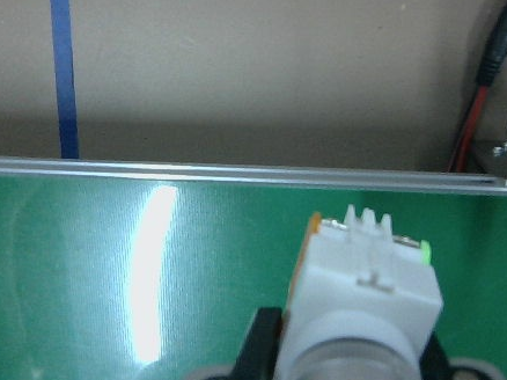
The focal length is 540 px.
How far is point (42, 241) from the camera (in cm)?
22.3
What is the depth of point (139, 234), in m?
0.217
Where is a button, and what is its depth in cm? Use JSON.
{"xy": [366, 305], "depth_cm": 12.8}
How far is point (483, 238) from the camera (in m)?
0.200
